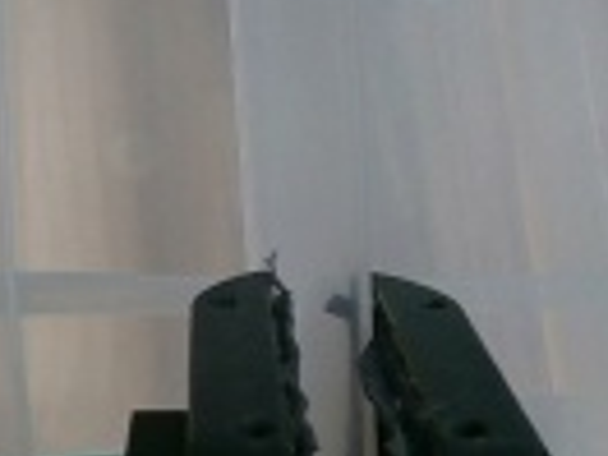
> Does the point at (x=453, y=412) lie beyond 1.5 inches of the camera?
Yes.
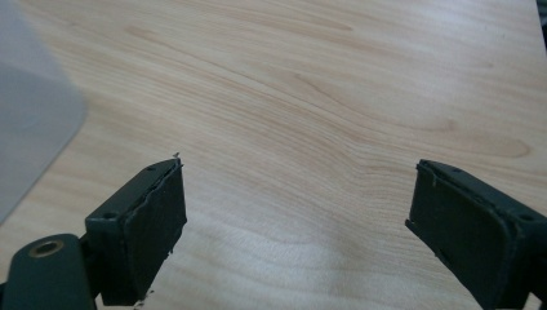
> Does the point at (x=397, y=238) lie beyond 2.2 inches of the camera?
Yes.
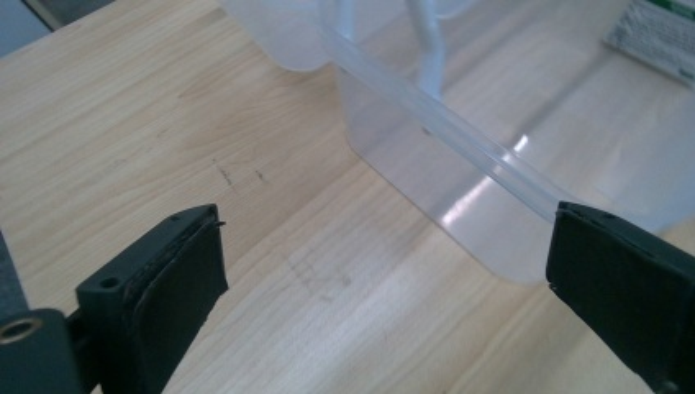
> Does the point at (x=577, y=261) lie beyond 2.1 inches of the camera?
Yes.
